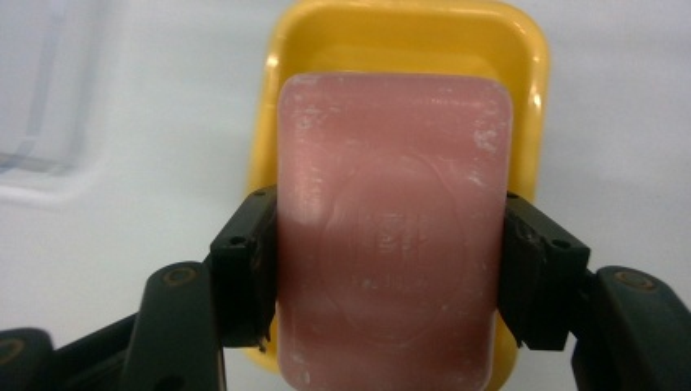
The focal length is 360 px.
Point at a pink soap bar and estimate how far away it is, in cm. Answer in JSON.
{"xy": [395, 142], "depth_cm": 6.8}
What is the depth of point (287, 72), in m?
0.128
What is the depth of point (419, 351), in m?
0.074
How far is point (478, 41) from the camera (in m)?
0.126
